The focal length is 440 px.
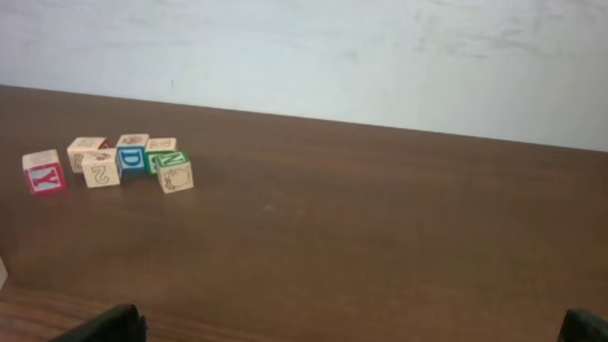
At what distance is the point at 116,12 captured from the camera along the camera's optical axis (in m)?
0.63

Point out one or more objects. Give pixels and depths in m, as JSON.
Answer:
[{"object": "white wall", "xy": [326, 11], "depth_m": 0.564}]

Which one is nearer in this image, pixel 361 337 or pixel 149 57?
pixel 361 337

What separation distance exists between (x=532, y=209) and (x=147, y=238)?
38.4cm

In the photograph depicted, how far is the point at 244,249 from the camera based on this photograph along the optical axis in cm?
38.5

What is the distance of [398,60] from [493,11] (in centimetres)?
13.2

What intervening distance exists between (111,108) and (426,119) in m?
0.46

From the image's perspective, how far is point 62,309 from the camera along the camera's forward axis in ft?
1.07

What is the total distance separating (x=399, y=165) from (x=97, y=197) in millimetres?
332

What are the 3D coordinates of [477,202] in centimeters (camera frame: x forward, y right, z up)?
(45.0, 18.8, -3.4)

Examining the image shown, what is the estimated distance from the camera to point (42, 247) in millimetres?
387

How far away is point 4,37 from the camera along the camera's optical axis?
691 millimetres

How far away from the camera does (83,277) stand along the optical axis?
0.36m

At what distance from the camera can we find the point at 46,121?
61.9 centimetres

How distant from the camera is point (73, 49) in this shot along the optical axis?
0.68 m

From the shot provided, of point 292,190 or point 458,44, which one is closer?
point 292,190

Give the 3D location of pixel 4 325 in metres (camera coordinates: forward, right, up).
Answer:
(0.316, -0.202, -0.105)

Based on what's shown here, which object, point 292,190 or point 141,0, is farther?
point 141,0
